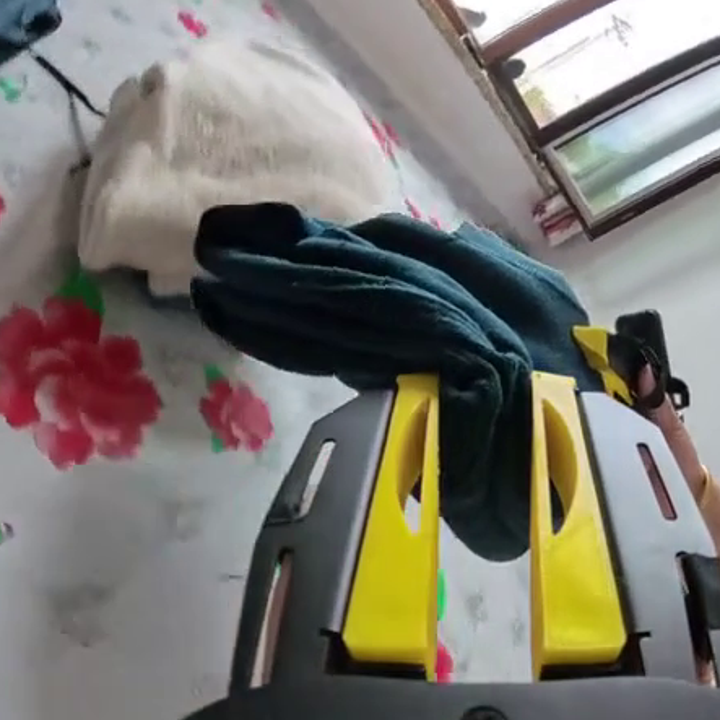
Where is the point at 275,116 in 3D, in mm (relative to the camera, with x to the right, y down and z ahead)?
(-94, -236, 423)

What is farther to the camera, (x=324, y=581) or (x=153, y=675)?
(x=153, y=675)

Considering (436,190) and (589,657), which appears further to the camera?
(436,190)

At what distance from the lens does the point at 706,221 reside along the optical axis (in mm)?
1766

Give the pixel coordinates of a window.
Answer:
(636,20)

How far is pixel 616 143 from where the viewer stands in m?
2.002

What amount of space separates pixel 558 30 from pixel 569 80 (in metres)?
0.313

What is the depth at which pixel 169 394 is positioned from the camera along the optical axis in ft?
1.394

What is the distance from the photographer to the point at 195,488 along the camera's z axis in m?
0.396

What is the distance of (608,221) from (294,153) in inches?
74.19

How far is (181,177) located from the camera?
1.166ft

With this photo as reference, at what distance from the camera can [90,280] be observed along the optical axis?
0.410 metres

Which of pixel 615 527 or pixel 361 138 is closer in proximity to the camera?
pixel 615 527

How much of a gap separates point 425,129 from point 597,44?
1.002 meters

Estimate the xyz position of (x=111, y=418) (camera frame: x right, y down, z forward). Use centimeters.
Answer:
(-21.3, 4.6, 36.7)

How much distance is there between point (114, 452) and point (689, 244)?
2.413m

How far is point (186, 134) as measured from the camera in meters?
0.365

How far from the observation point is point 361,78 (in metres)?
1.504

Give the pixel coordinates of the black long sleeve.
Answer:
(392, 312)
